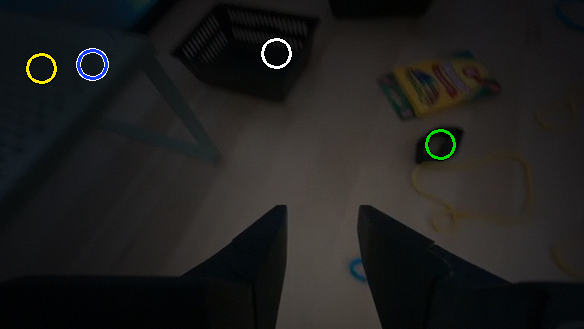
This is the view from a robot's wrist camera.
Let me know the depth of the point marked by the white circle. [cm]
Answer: 40.7
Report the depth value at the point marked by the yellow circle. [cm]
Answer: 20.3
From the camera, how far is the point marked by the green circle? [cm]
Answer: 29.2
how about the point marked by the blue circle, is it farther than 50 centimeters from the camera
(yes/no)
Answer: no
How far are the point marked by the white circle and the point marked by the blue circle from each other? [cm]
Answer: 25.2
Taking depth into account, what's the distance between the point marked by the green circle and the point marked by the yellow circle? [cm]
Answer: 33.6
